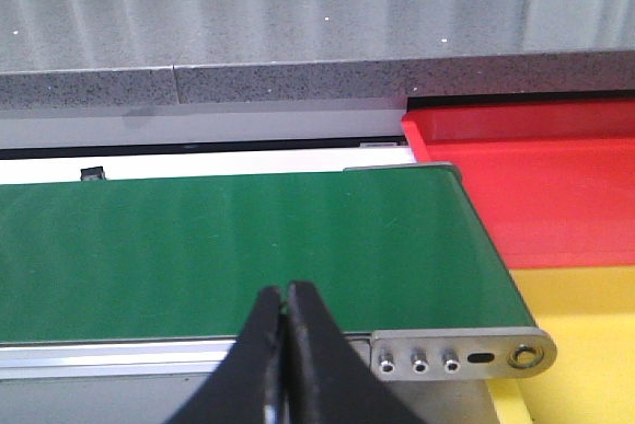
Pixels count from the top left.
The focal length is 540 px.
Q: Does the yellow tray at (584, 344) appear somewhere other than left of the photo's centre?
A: yes
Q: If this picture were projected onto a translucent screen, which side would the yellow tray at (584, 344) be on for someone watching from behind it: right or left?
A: left
